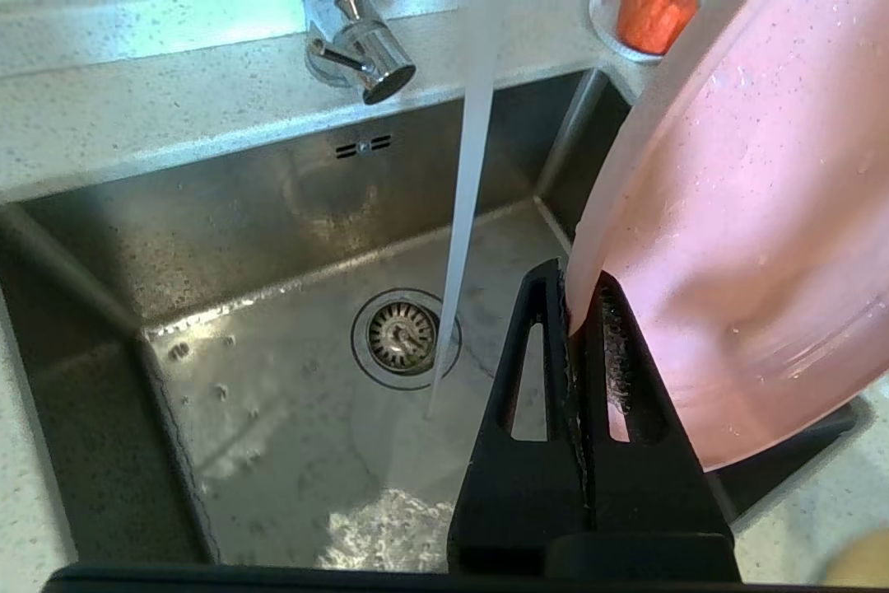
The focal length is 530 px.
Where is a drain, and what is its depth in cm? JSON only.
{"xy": [395, 324], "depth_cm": 55.8}
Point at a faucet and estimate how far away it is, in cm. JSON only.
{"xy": [355, 52], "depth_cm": 37.6}
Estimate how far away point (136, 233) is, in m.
0.405
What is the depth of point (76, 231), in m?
0.373
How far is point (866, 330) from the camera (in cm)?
20.2
